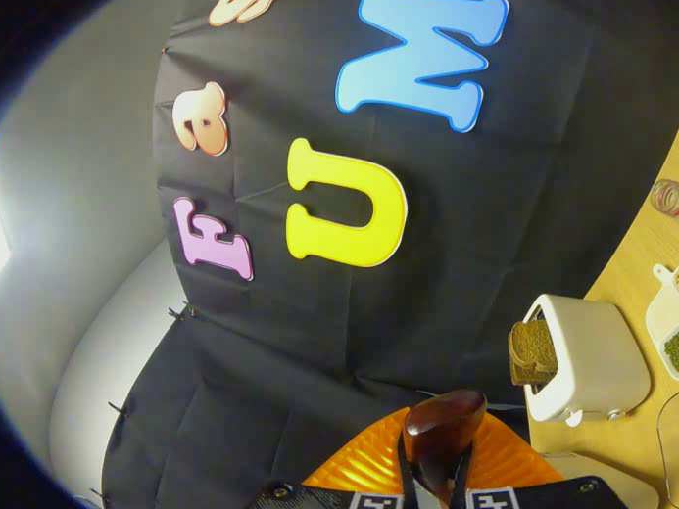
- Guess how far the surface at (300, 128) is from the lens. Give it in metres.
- 0.664 metres or so.
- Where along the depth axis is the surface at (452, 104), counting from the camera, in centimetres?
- Looks like 49.3 centimetres.
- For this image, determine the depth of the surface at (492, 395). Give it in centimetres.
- Maybe 83.5 centimetres.
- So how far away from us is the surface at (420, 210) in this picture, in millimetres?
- Somewhere near 650 millimetres.
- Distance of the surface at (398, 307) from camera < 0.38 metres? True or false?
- False.
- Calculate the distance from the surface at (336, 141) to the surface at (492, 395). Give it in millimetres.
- Looks like 956 millimetres.
